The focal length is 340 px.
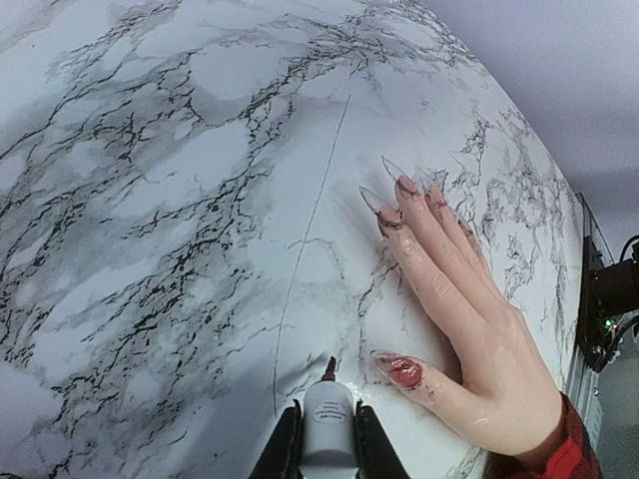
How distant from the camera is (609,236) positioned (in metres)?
0.461

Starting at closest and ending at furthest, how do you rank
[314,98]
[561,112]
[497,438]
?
[497,438], [314,98], [561,112]

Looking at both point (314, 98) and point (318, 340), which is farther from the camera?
point (314, 98)

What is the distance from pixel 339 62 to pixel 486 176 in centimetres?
15.2

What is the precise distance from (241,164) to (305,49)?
0.372 ft

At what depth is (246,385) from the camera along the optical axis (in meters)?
0.113

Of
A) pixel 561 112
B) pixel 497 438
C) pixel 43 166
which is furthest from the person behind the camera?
pixel 561 112

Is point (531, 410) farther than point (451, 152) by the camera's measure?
No

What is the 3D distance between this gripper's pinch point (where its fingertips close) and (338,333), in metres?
0.050

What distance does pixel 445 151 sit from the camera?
0.238m

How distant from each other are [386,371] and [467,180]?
0.174 meters

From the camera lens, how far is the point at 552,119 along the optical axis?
0.422 metres

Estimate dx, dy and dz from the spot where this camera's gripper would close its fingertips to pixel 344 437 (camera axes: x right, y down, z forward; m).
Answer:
(0.004, -0.007, -0.020)

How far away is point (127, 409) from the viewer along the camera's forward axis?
0.089 metres

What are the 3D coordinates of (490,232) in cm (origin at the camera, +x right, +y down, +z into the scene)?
(12.2, -1.1, 23.0)

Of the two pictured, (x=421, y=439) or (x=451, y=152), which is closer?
(x=421, y=439)

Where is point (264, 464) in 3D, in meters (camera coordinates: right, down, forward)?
(-0.013, 0.046, 0.061)

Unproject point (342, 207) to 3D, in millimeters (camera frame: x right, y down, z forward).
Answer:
(8, -19, 165)

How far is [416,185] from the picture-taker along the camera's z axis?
0.203 metres

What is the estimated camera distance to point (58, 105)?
0.107m

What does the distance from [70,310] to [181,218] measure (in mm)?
55

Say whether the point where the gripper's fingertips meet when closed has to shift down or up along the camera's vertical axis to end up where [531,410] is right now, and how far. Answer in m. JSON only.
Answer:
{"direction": "down", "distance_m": 0.033}

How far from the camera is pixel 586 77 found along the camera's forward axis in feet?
1.156

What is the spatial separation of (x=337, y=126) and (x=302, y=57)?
5.9 centimetres

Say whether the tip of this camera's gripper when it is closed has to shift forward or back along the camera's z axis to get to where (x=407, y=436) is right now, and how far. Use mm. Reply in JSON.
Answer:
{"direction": "forward", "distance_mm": 44}

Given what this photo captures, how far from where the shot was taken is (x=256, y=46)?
0.179 meters
